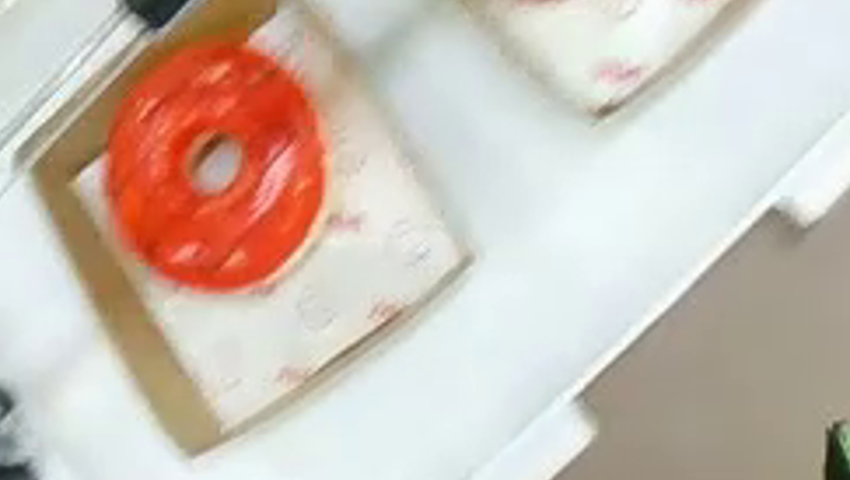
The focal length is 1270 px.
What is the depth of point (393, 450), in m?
0.453
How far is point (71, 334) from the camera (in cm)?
49.2
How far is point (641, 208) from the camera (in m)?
0.444
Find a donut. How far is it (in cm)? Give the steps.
Pixel: (215, 166)
Edges: (216, 43), (216, 289)
Size in pixels = 289 - 43 = 246 px
Actual size ≈ 9.1 cm
Distance from the camera = focal length * actual size / size in pixels = 1270 * 9.1 / 246 = 47.0 cm
